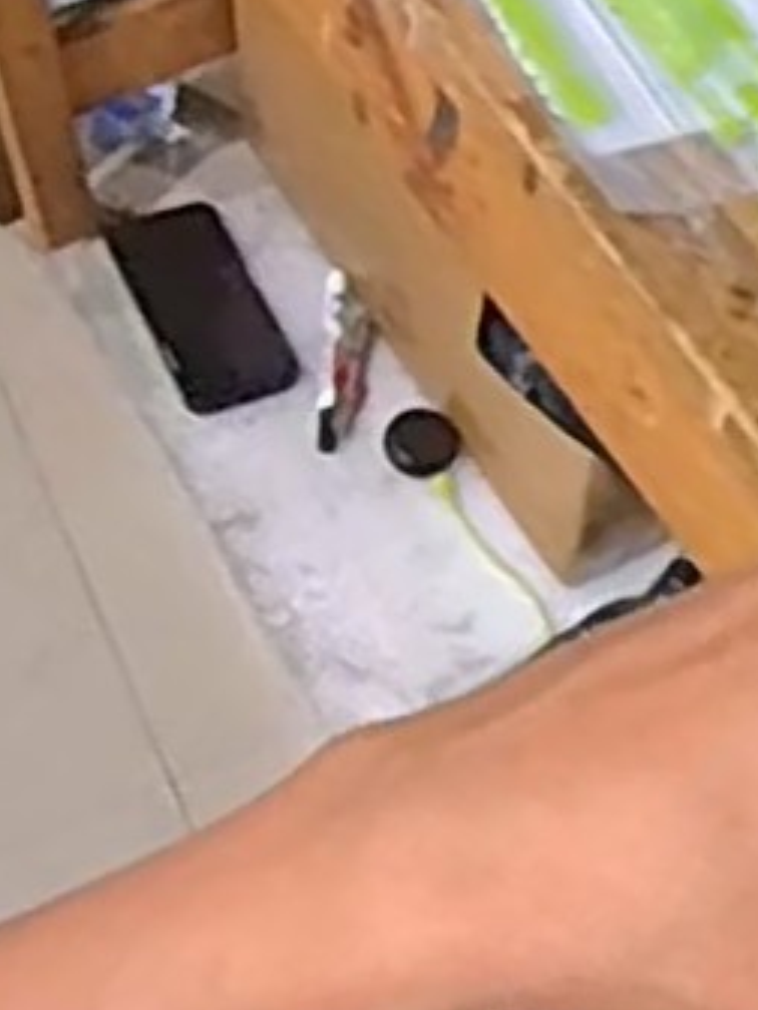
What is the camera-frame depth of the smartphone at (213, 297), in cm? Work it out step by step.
Edge pixels: (155, 211), (252, 404)
Actual span parallel to the image plane ≈ 14.8 cm
Apparent span = √((252 − 155)² + (404 − 211)²) = 216 px
Focal length ≈ 2040 px
Distance from the camera = focal length × actual span / apparent span = 2040 × 14.8 / 216 = 139.8 cm
